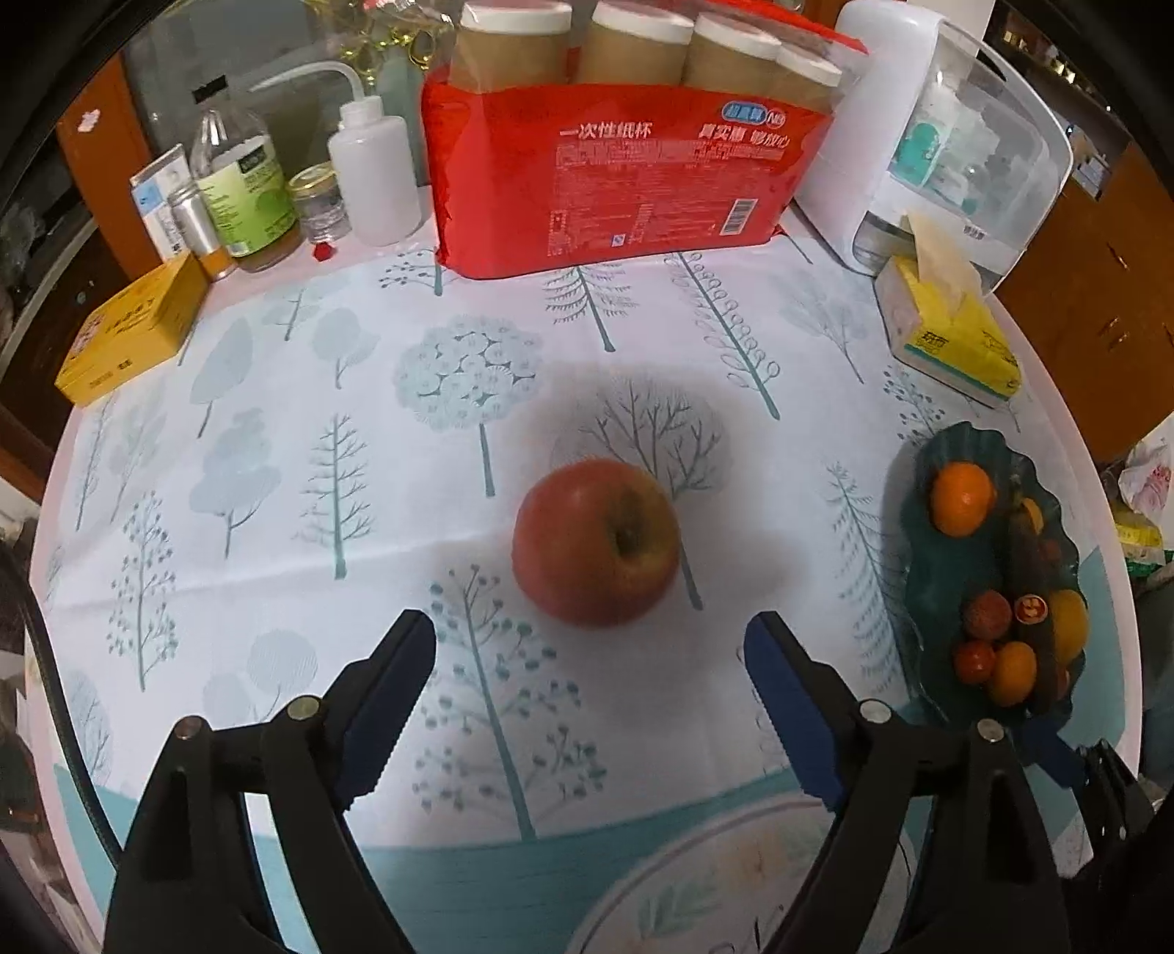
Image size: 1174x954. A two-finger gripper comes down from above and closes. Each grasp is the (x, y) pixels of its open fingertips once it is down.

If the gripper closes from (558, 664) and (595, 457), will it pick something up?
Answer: Yes

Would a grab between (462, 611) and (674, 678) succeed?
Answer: No

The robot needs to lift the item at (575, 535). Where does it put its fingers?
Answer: [[492, 525], [696, 583]]

